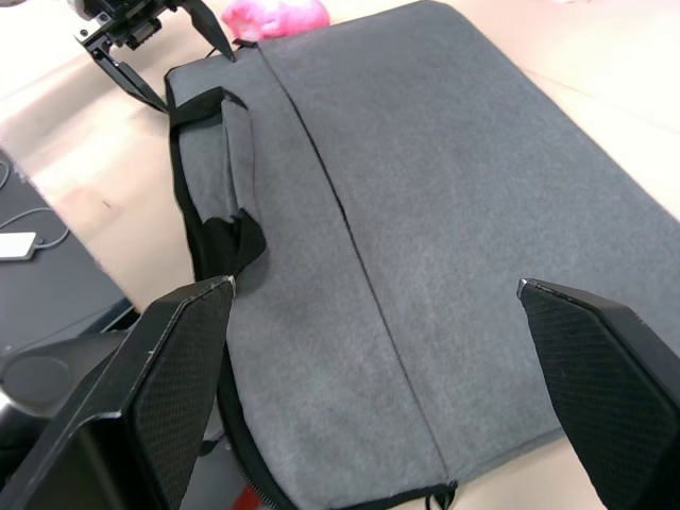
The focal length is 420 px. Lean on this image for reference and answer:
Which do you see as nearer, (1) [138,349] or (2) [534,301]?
(1) [138,349]

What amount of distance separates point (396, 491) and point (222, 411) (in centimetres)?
9.3

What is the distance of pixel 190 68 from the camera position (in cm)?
37.2

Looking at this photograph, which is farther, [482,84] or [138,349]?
[482,84]

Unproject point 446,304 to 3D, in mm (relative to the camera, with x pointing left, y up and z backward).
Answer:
(-61, -30, -236)

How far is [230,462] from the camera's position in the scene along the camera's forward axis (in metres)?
0.20

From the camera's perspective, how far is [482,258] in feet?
0.82

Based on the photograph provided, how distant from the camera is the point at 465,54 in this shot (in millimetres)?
350

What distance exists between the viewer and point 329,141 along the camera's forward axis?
0.997 ft

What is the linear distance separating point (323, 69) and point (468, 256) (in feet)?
0.67

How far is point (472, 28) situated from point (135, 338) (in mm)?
408

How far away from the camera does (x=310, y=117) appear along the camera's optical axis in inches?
12.60

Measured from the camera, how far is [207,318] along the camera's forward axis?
86 millimetres

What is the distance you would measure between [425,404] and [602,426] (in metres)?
0.14

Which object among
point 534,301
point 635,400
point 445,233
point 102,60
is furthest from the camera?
point 102,60

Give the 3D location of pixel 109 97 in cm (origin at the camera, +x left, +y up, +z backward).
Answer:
(22.0, 14.8, -39.7)

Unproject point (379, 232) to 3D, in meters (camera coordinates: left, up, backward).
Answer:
(-0.026, 0.012, -0.264)

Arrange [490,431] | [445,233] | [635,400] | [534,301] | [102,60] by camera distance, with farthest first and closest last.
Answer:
[102,60] → [445,233] → [490,431] → [534,301] → [635,400]

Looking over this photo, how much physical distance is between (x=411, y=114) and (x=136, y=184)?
0.22 meters

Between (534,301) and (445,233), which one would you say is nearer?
(534,301)

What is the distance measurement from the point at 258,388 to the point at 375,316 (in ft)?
0.24

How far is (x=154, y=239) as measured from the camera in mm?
288

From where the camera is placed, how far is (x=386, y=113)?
1.029 feet
